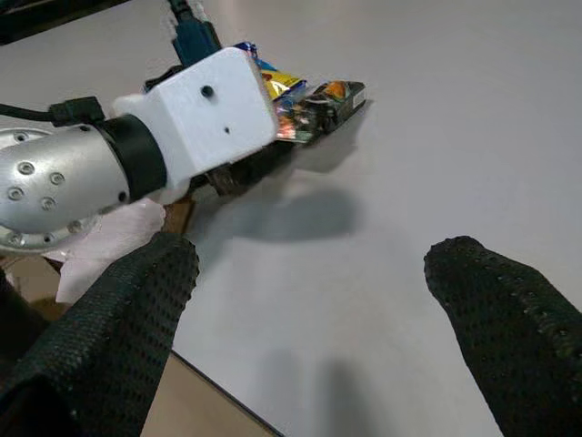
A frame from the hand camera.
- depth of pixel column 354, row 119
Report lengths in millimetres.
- It's roughly 340 millimetres from the lens.
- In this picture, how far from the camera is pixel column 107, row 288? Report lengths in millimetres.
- 71 millimetres from the camera.
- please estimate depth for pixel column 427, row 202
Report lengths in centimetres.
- 24.9 centimetres, roughly.
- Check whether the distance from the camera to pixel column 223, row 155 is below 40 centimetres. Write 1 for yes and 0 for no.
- 1
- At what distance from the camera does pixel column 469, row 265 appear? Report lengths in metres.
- Roughly 0.085 metres from the viewpoint.
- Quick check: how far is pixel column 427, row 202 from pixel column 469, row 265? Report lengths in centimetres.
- About 17.3 centimetres, straight-line.
